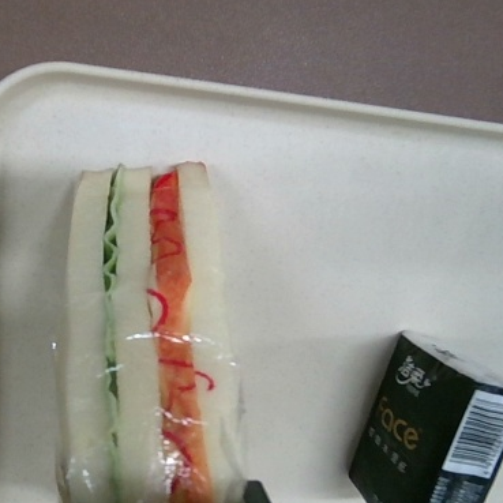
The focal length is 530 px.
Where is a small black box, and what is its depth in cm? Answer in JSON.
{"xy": [435, 446], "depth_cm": 18.4}
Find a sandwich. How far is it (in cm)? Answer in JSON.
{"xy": [145, 391], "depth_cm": 13.5}
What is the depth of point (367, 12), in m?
0.201
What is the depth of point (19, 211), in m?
0.201
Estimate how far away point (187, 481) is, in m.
0.129
